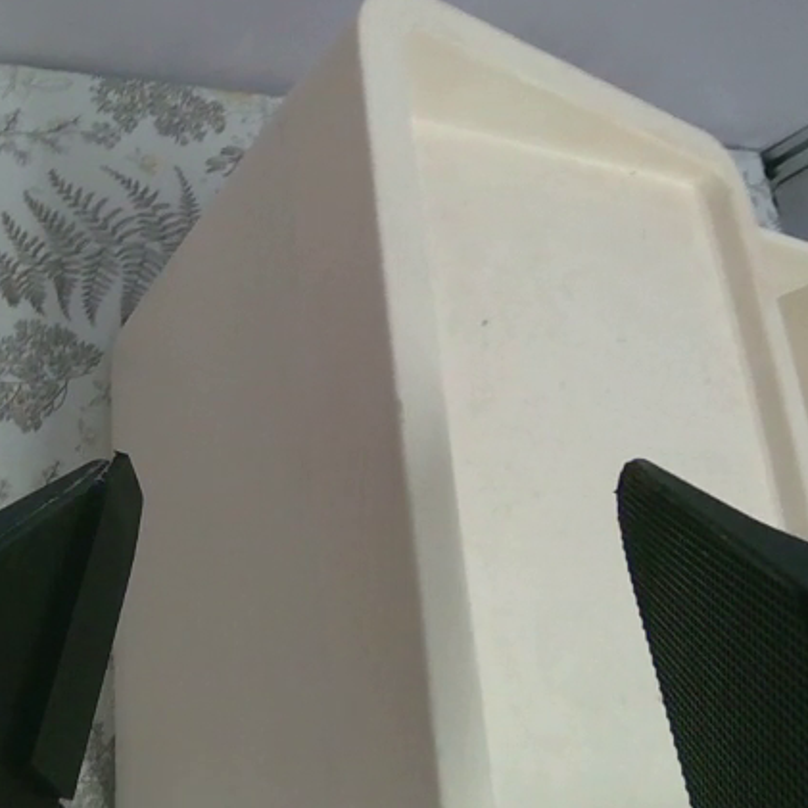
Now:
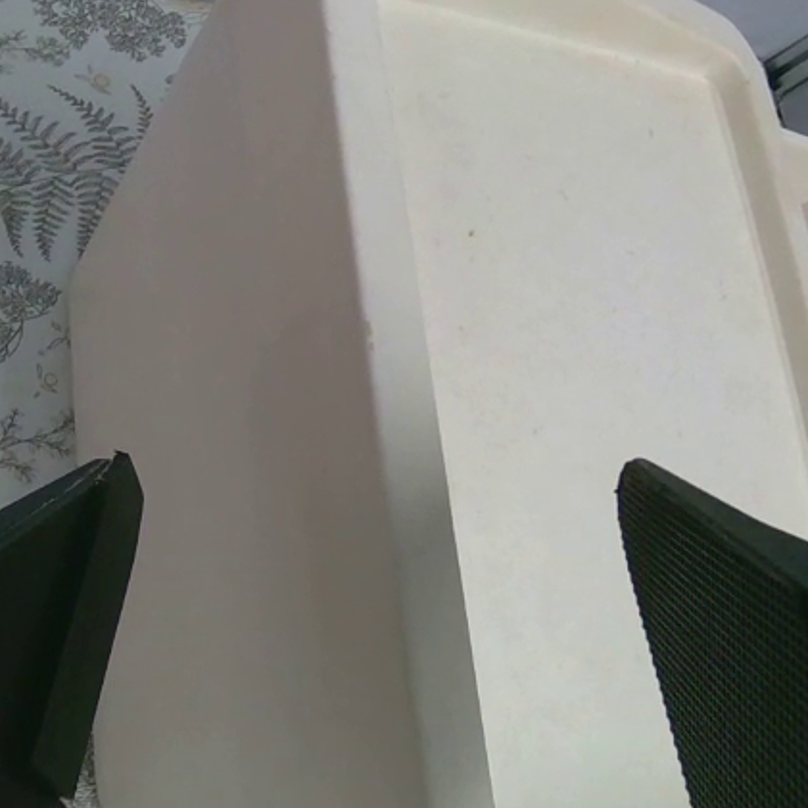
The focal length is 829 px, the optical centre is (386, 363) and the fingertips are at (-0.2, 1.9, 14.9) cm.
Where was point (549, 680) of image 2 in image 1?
[545, 715]
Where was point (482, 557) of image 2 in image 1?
[489, 603]
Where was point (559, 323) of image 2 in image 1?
[558, 401]
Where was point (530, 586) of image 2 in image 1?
[530, 631]
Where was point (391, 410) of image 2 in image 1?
[418, 475]
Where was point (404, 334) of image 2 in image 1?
[429, 411]
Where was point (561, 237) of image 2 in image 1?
[562, 326]
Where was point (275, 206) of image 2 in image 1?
[317, 296]
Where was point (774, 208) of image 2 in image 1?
[753, 302]
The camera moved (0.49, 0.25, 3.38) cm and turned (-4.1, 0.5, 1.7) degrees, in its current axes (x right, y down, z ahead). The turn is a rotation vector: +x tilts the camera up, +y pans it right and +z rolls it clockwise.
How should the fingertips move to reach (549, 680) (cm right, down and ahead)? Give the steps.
Match in image 1: (545, 715)
Lens distortion: small
Without the rotation = (545, 715) rotated by (4.1, -0.5, -1.7) degrees = (543, 642)
Parallax in y = 642 - 680 = -38 px
Pixels from centre = 642 - 363 = 279 px
Depth = (focal length × move down - pixels from centre × move ahead) / parallax = (829 × 0.25 - 279 × 3.38) / (-38) = (207.25 - 943.02) / (-38) = -735.77 / (-38) = 19.4 cm
Right of the camera = (x - centre x) × depth / focal length = (549 - 386) × 19.4 / 829 = 3.8 cm
Down from the camera = (y - centre y) × depth / focal length = (680 - 363) × 19.4 / 829 = 7.4 cm
Offset = (right, down, depth) - fingertips = (3.8, 7.4, 19.4) - (-0.2, 1.9, 14.9) = (4.0, 5.5, 4.5) cm
Would the fingertips close on that exact spot? no
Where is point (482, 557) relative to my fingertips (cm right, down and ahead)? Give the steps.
Match in image 1: (489, 603)
Lens distortion: small
Without the rotation = (489, 603) rotated by (4.1, -0.5, -1.7) degrees = (486, 537)
Parallax in y = 537 - 557 = -20 px
Pixels from centre = 537 - 363 = 174 px
Depth = (focal length × move down - pixels from centre × move ahead) / parallax = (829 × 0.25 - 174 × 3.38) / (-20) = (207.25 - 588.12) / (-20) = -380.87 / (-20) = 19.0 cm
Right of the camera = (x - centre x) × depth / focal length = (482 - 386) × 19.0 / 829 = 2.2 cm
Down from the camera = (y - centre y) × depth / focal length = (557 - 363) × 19.0 / 829 = 4.4 cm
Offset = (right, down, depth) - fingertips = (2.2, 4.4, 19.0) - (-0.2, 1.9, 14.9) = (2.4, 2.5, 4.1) cm
Would the fingertips close on that exact spot? no
